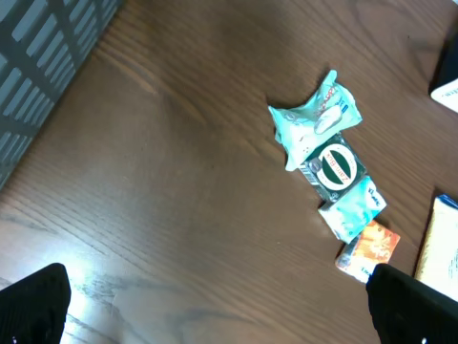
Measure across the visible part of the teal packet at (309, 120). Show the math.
Real span ≈ 10.6 cm
Edges: (277, 140), (352, 96)
Span in the image = √((352 - 277)² + (140 - 96)²) = 87 px
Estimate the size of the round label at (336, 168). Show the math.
Real span ≈ 5.7 cm
Edges: (336, 143), (336, 190)
Span in the image = 190 - 143 = 47 px
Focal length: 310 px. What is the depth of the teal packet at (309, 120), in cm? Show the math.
Distance = focal length × real span / span in the image = 310 × 10.6 / 87 = 37.8 cm
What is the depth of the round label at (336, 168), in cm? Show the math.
Distance = focal length × real span / span in the image = 310 × 5.7 / 47 = 37.6 cm
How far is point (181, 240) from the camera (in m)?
0.355
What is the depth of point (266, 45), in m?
0.379
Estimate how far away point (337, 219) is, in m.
0.380
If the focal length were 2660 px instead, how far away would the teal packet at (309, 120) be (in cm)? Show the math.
Distance = focal length × real span / span in the image = 2660 × 10.6 / 87 = 324.1 cm
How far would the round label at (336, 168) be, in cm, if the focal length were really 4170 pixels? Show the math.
Distance = focal length × real span / span in the image = 4170 × 5.7 / 47 = 505.7 cm
